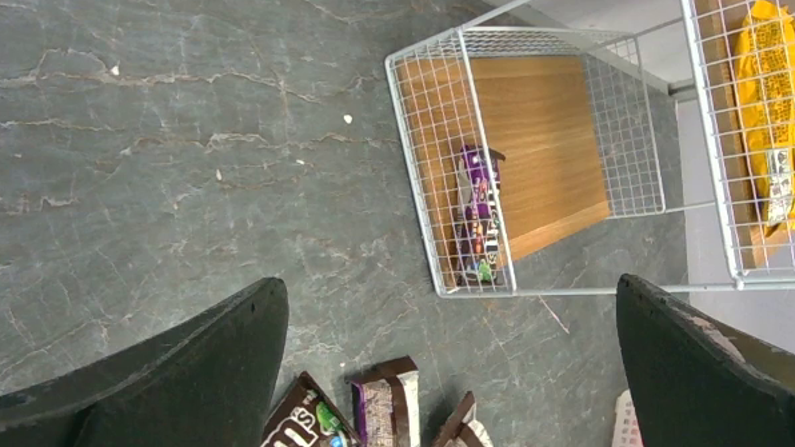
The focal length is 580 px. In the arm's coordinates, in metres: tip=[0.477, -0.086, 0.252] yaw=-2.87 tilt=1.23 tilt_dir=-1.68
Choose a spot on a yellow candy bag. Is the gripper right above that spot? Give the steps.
Yellow candy bag: pixel (770, 75)
Going straight down, the gripper lands at: (136, 305)
Gap right in the picture ~ 0.200 m
Gap up in the picture ~ 0.111 m
Picture right, in the arm's axes = (cos(yaw), sin(yaw)) = (cos(-2.87), sin(-2.87)) = (-0.963, -0.268)
Picture up, in the arm's axes = (-sin(yaw), cos(yaw)) = (0.268, -0.963)
Move = gap right * picture right + gap up * picture up = 0.200 * (-0.963, -0.268) + 0.111 * (0.268, -0.963) = (-0.163, -0.160) m
New position = tip + move = (0.477, -0.086) + (-0.163, -0.160) = (0.314, -0.246) m
Length of the move = sqrt((-0.163)**2 + (-0.160)**2) = 0.228 m
Lined up (within 0.02 m)? 0.228 >= 0.02, so no
